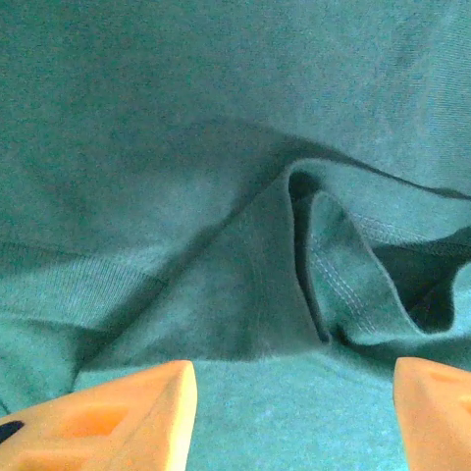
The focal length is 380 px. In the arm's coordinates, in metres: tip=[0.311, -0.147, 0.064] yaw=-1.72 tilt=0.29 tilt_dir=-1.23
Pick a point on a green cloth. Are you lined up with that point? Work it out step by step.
Green cloth: at (409, 185)
Going straight down, the gripper lands at: (290, 364)
Offset right in the picture ≈ 0.056 m
Offset up in the picture ≈ 0.035 m
Picture right, in the arm's axes = (cos(yaw), sin(yaw)) = (cos(-1.72), sin(-1.72)) = (-0.149, -0.989)
Picture up, in the arm's axes = (-sin(yaw), cos(yaw)) = (0.989, -0.149)
Move = offset right × picture right + offset up × picture up = 0.056 × (-0.149, -0.989) + 0.035 × (0.989, -0.149) = (0.026, -0.061) m
Goal = tip + move = (0.311, -0.147) + (0.026, -0.061) = (0.337, -0.208) m
Length of the move = √(0.026² + (-0.061)²) = 0.066 m
Lined up (within 0.02 m)? 0.066 ≥ 0.02, so no
